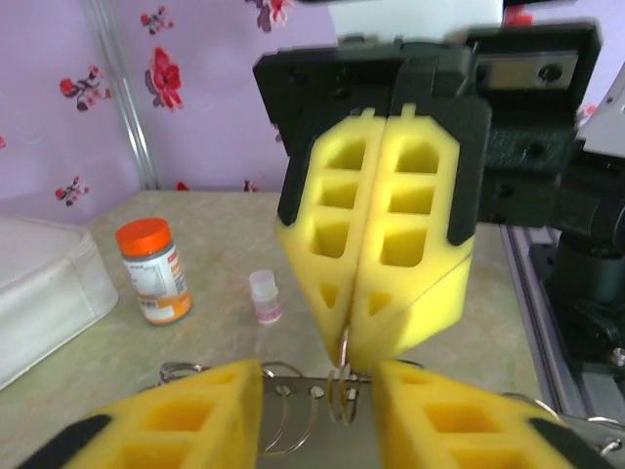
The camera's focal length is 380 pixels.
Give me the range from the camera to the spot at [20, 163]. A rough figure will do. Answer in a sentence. That's 62 centimetres.
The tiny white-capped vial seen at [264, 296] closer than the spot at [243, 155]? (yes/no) Yes.
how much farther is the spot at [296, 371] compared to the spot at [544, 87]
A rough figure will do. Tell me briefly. Estimated 22 centimetres.
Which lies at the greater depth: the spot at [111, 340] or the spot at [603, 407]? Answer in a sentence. The spot at [111, 340] is deeper.
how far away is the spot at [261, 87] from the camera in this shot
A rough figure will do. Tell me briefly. Around 13 centimetres.
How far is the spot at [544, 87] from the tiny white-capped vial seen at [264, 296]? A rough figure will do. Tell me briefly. Somewhere around 32 centimetres.
